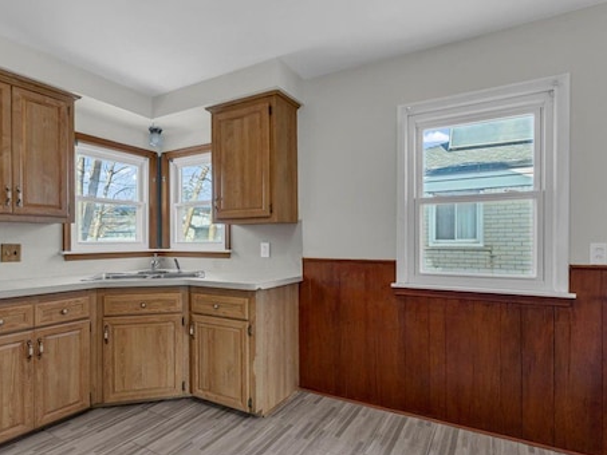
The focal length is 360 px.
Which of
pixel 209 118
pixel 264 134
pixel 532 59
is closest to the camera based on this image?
pixel 532 59

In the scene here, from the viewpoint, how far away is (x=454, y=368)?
2.29 m

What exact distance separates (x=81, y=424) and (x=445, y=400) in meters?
2.34

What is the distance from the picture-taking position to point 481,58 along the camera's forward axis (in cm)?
229

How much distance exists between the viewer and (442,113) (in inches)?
94.7

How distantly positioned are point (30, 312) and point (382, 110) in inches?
101

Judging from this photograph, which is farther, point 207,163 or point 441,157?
point 207,163

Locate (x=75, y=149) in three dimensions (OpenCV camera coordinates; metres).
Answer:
(-1.82, -0.62, 2.91)

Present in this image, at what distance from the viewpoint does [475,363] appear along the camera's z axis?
223cm

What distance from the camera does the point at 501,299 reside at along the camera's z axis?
217 cm

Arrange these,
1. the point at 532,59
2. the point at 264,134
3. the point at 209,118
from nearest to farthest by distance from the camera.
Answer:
the point at 532,59 < the point at 264,134 < the point at 209,118

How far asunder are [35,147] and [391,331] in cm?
268

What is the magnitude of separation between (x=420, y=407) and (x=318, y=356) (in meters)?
0.79

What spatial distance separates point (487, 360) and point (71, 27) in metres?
3.17

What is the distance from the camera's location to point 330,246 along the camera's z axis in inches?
108

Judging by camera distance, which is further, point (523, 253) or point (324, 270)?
point (324, 270)

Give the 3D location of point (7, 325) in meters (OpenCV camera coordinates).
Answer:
(-1.67, 0.56, 2.01)

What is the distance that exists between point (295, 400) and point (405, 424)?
79cm

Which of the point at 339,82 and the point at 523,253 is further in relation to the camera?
the point at 339,82

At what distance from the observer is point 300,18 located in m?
2.13

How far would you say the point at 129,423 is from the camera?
229 cm

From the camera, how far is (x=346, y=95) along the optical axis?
107 inches

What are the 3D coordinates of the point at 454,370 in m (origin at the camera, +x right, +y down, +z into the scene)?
(0.96, 0.91, 2.29)
